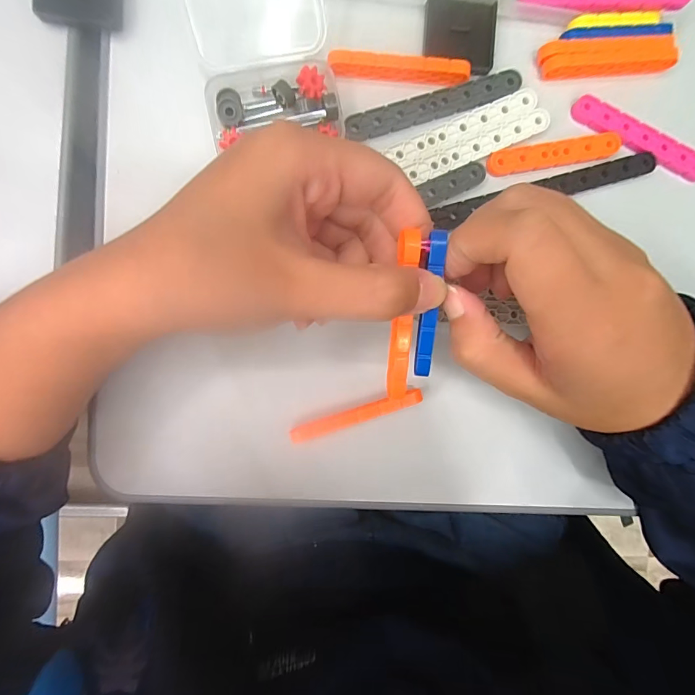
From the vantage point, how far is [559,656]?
223mm

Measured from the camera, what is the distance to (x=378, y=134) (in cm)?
20.8

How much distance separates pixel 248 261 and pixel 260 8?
16.6cm

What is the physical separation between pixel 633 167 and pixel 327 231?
183mm

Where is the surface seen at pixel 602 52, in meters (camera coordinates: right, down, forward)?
(0.136, -0.157, 0.207)

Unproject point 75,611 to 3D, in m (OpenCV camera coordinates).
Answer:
(-0.140, 0.135, 0.200)

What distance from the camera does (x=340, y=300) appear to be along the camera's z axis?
0.429ft

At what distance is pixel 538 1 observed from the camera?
8.12 inches

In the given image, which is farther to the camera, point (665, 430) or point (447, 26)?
point (447, 26)

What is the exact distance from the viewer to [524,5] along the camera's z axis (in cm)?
20.7

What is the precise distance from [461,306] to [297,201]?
0.07m

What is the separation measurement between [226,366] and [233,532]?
6.99 inches

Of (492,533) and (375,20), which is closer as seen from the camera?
(375,20)

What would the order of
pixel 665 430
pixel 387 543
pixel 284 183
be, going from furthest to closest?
pixel 387 543 → pixel 665 430 → pixel 284 183

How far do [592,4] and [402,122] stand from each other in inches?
4.57

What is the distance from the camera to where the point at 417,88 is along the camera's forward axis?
0.21 metres

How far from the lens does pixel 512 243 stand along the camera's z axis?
0.391ft

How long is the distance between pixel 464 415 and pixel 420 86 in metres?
0.18

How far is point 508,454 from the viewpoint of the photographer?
22.8 centimetres

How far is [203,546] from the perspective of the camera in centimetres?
29.3

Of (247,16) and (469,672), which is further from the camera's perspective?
(469,672)

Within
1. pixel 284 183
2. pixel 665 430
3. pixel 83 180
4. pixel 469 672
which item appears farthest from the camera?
pixel 469 672

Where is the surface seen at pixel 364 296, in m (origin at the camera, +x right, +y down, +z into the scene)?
(0.006, -0.017, 0.130)
